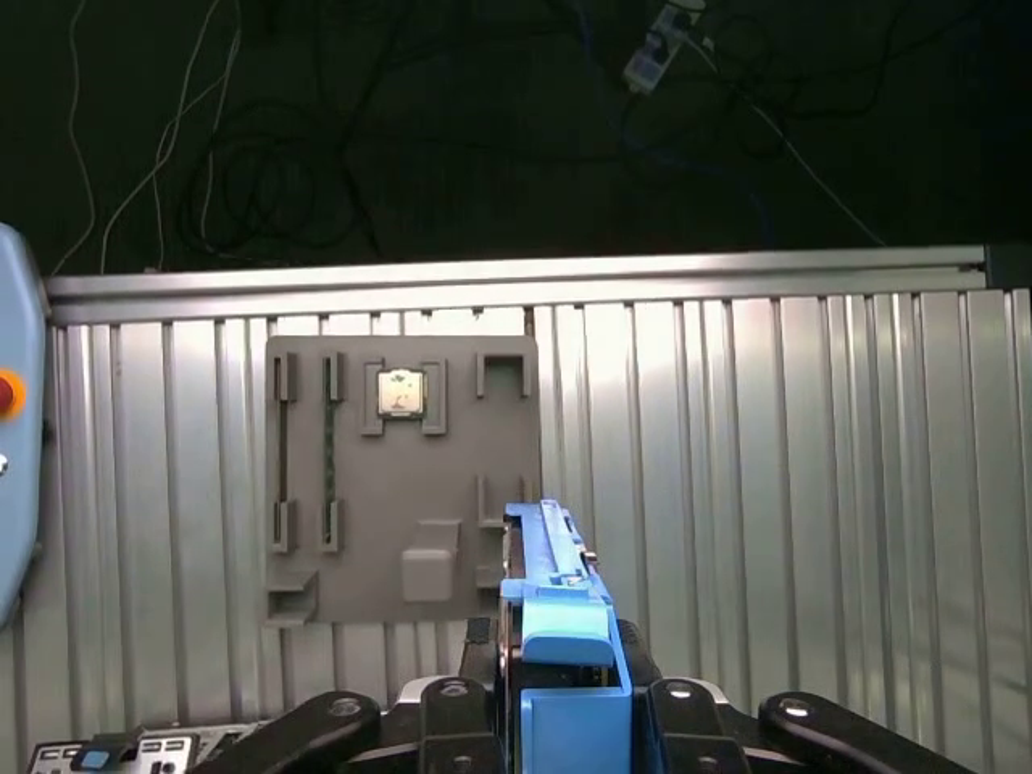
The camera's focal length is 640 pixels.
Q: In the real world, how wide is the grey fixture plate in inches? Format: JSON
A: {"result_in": 8.0}
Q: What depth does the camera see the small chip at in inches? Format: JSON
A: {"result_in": 18.6}
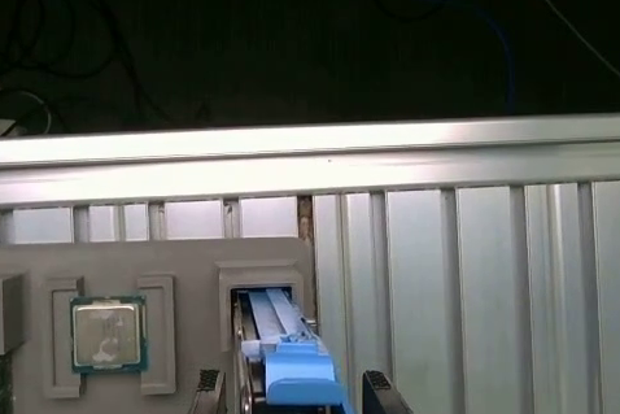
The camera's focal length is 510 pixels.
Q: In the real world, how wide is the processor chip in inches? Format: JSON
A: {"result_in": 1.4}
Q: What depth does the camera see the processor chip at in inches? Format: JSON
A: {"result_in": 9.9}
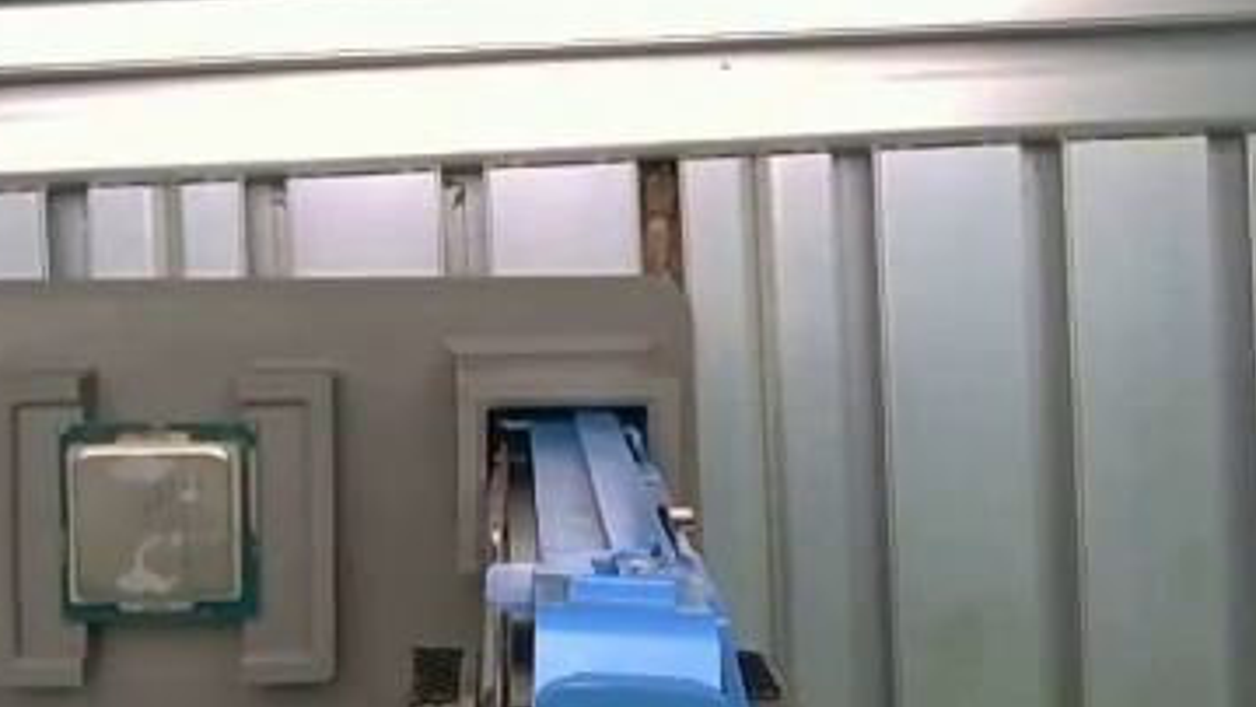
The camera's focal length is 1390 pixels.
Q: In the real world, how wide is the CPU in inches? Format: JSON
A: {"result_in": 1.4}
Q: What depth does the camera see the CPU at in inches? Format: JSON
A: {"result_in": 10.2}
